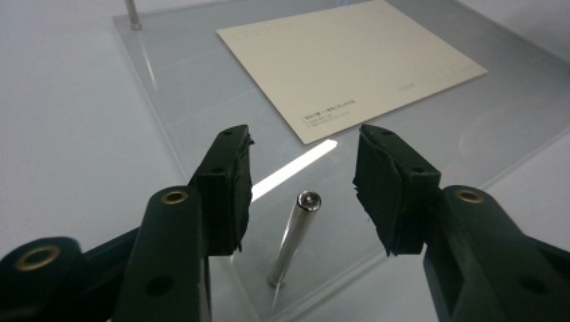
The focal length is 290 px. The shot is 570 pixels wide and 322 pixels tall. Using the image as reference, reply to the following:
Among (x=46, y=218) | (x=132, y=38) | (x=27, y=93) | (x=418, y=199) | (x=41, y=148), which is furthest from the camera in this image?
(x=132, y=38)

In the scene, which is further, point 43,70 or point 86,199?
point 43,70

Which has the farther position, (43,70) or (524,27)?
(524,27)

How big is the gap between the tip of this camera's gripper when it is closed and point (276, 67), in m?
0.20

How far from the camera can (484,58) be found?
1.120 feet

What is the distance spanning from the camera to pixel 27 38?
0.865 ft

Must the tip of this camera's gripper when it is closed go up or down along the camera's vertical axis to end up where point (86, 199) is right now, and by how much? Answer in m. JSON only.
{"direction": "down", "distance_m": 0.029}

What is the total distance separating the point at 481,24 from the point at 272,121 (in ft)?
1.15

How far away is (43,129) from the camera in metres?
0.21

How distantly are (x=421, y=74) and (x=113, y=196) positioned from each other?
0.30 meters

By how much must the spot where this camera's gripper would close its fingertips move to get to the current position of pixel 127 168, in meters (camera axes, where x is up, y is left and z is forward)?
(-0.010, 0.113, 0.091)

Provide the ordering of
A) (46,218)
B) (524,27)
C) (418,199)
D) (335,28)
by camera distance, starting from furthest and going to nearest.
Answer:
(524,27) > (335,28) > (46,218) > (418,199)

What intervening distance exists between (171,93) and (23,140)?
106 millimetres

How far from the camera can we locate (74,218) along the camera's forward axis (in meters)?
0.17

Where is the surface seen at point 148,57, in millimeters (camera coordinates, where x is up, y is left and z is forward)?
(97, 127, 270)

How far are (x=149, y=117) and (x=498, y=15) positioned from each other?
1.515 ft

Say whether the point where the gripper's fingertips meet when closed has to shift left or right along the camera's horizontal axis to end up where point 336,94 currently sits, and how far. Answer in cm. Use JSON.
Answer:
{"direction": "right", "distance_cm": 4.3}

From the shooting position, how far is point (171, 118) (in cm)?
23.2

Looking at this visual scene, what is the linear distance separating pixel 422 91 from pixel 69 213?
0.31m

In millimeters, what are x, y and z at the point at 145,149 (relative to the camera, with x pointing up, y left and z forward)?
(8, 101, 211)

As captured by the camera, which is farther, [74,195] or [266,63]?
[266,63]

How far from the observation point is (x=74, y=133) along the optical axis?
210mm

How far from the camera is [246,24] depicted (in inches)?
12.66

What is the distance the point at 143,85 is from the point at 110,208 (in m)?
0.12

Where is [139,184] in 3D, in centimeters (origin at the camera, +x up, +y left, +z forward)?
(-1.5, 9.7, 19.3)

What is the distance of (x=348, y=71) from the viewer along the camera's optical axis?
11.53 inches

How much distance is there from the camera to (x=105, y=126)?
0.22 metres
